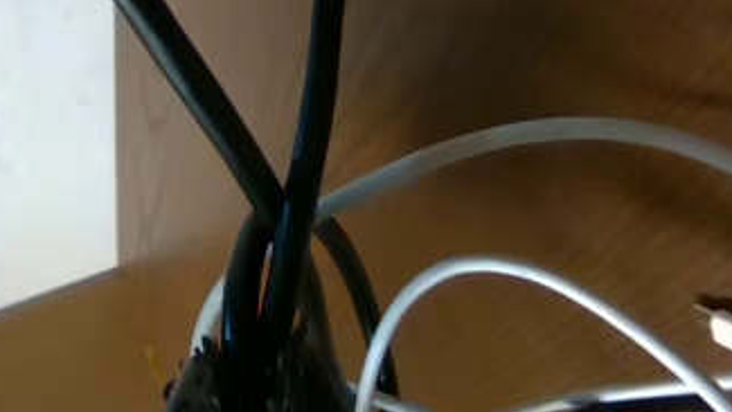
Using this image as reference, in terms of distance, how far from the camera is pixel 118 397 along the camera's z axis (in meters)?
1.016

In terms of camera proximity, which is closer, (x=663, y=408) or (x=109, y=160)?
(x=663, y=408)

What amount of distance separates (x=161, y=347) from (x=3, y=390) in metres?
0.234

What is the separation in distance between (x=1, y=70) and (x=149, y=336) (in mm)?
509

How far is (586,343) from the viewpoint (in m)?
0.266

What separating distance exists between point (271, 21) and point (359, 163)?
93 mm

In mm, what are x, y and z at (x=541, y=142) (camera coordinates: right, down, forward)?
(55, -21, 249)

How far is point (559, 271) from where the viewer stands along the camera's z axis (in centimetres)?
26.1

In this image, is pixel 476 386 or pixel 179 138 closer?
pixel 476 386

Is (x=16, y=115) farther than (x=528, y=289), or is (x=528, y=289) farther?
(x=16, y=115)

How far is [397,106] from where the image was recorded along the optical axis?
31.0cm

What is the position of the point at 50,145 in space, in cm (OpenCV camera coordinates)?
(-34.8, -6.6, 76.1)

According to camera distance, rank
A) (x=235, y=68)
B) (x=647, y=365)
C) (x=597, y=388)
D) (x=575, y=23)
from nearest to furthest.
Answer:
(x=575, y=23) < (x=647, y=365) < (x=597, y=388) < (x=235, y=68)

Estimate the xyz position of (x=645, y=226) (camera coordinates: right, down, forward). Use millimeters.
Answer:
(78, 5, 226)

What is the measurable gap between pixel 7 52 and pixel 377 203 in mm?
442

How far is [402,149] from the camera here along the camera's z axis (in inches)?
12.48

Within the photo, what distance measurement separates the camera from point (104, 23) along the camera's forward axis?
65.0cm

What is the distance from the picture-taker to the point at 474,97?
0.880ft

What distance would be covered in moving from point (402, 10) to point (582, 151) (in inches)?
3.59

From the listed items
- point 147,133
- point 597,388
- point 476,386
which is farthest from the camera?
point 147,133

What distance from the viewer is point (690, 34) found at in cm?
19.3

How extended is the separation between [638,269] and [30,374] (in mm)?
962

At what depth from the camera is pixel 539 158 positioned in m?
0.252
